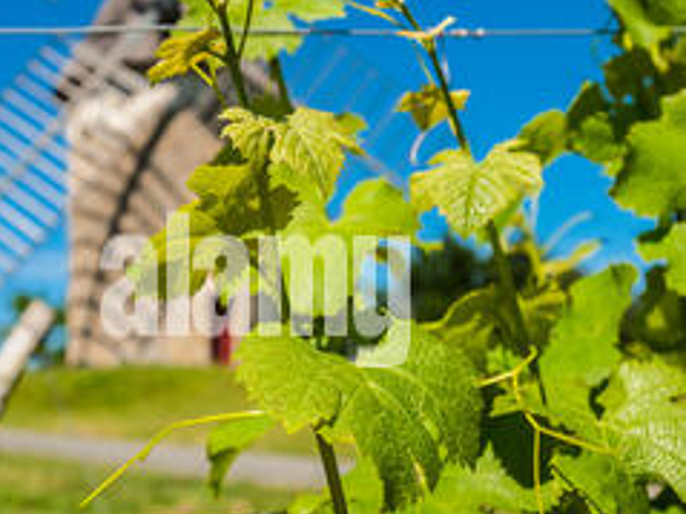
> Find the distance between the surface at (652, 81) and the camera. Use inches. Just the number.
30.9
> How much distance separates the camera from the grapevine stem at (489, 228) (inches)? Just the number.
25.8
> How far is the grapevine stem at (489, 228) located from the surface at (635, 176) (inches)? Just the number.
4.6
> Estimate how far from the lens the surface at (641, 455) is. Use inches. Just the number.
24.8
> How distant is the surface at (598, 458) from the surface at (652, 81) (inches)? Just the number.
10.2
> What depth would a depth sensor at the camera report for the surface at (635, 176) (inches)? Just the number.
28.5
